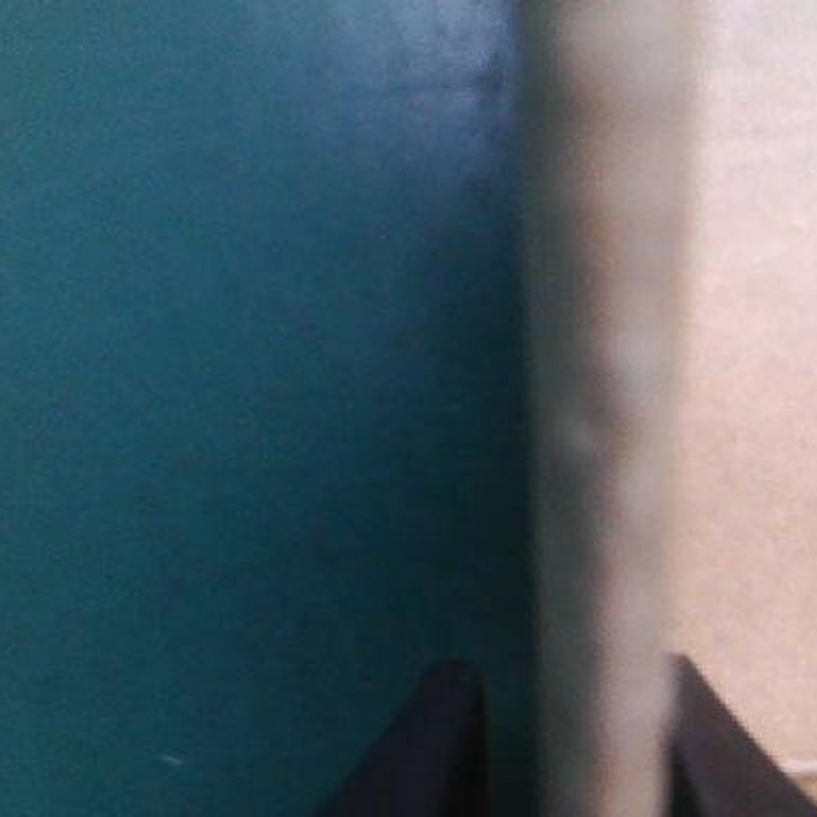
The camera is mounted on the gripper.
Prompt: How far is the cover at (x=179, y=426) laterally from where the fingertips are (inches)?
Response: Left 2.3 in.

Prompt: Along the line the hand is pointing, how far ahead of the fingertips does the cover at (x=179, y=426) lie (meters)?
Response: 0.052 m.

